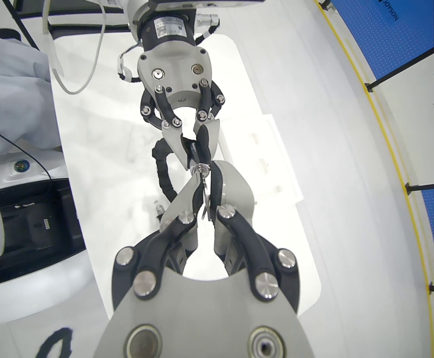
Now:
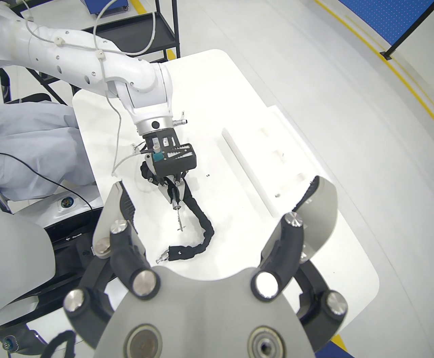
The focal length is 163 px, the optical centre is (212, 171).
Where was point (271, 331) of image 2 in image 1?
on the gripper
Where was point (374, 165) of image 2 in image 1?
[332, 183]
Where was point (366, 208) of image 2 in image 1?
[317, 219]
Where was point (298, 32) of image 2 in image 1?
[301, 41]
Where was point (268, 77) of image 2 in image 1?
[263, 77]
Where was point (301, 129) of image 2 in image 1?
[281, 136]
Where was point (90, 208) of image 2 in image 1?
[48, 177]
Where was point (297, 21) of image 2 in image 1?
[302, 30]
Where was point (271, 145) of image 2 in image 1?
[259, 153]
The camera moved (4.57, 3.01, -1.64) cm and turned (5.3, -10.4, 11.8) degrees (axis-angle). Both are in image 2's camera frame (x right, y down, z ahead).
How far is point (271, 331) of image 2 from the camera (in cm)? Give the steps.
Same point in image 1: it moves with the camera, so can't triangulate
Depth ≈ 4.6 cm
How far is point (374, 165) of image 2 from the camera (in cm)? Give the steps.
Same point in image 1: (332, 183)
Lens distortion: too large to triangulate
Depth ≈ 127.9 cm
